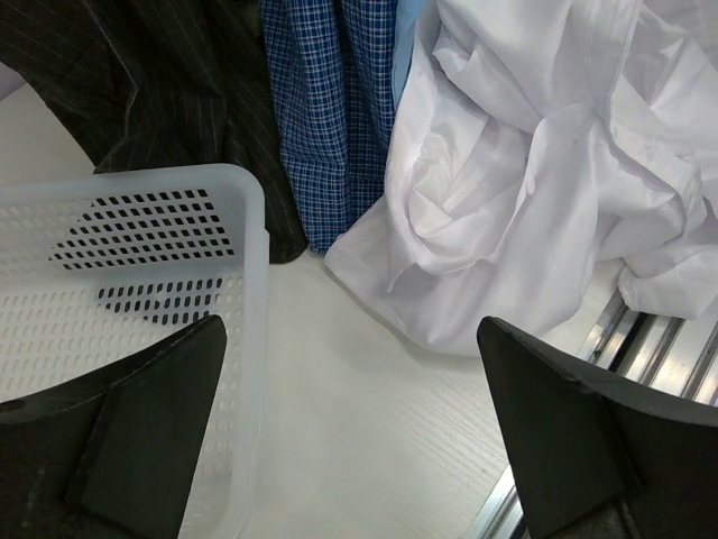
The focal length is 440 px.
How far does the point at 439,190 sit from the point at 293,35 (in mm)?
150

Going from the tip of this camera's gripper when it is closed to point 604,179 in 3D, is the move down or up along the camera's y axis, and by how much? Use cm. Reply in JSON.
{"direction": "up", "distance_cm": 7.9}

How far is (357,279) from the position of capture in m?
0.370

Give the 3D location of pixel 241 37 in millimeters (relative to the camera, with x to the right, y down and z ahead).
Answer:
(-109, -215, 396)

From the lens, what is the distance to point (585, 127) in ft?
0.932

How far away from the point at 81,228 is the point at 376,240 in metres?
0.250

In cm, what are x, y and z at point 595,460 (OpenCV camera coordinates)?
(4.3, 3.4, 7.9)

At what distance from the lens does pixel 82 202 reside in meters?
0.344

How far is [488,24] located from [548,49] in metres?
0.043

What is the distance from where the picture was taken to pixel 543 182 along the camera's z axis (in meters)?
0.302

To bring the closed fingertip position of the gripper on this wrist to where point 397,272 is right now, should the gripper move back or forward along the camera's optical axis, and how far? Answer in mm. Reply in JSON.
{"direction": "forward", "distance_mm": 149}

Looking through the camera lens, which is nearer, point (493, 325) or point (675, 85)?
point (493, 325)

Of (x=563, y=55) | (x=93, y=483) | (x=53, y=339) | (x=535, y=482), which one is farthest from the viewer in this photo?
(x=53, y=339)

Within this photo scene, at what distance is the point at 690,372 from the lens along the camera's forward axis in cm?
33.9

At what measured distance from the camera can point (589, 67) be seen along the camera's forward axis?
28.0cm

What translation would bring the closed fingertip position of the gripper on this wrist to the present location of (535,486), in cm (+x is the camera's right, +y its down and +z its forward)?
(4.4, 3.2, -4.4)

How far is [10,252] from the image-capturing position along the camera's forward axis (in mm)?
386

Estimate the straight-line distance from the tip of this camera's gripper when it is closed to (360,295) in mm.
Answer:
224

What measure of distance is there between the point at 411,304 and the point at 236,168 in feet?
0.545

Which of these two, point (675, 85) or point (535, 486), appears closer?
point (535, 486)

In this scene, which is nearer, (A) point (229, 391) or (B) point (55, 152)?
(A) point (229, 391)

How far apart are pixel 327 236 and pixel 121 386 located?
31.2 centimetres

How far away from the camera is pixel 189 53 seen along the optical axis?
1.171 feet

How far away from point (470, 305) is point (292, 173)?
7.37 inches

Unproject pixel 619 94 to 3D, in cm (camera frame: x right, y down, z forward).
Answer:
(17.5, -12.1, 29.2)

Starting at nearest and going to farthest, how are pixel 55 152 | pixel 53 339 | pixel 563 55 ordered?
1. pixel 563 55
2. pixel 53 339
3. pixel 55 152

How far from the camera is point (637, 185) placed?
27.6 centimetres
